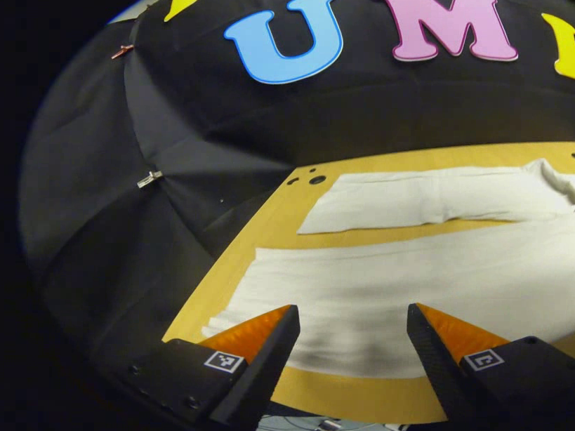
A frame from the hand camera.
> The spot at pixel [477, 161] is it farther from camera than the spot at pixel [258, 64]?
no
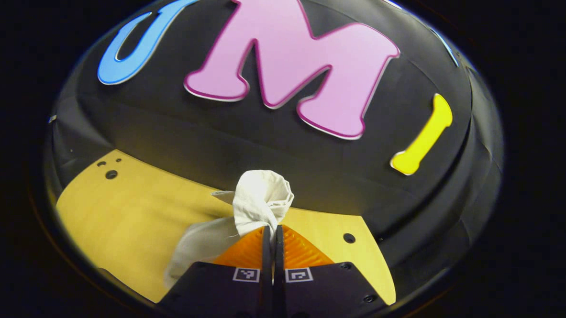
> The spot at pixel [182, 213] is it farther from camera than the spot at pixel [259, 80]?
yes
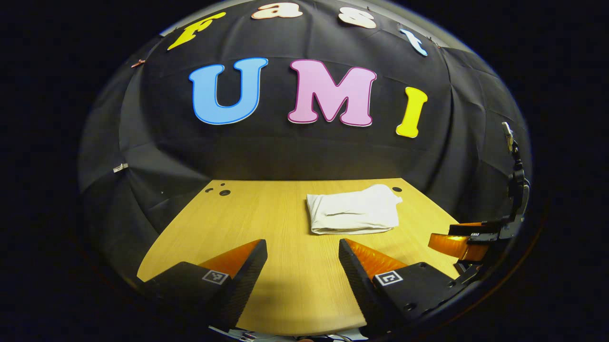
> The wooden bench seen at [266, 223] is it farther from camera than the spot at pixel [337, 128]?
no
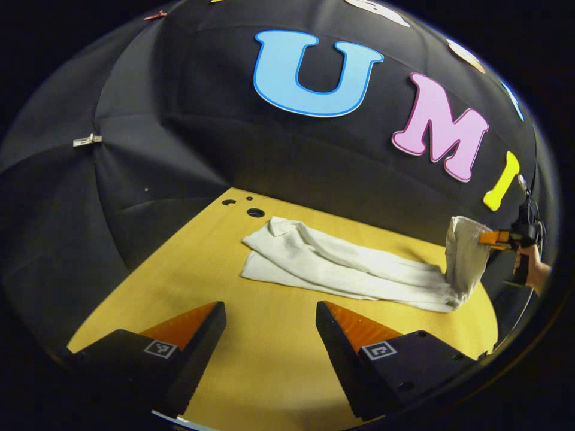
> The spot at pixel [220, 173] is it farther from camera than the white trousers seen at [344, 270]?
yes
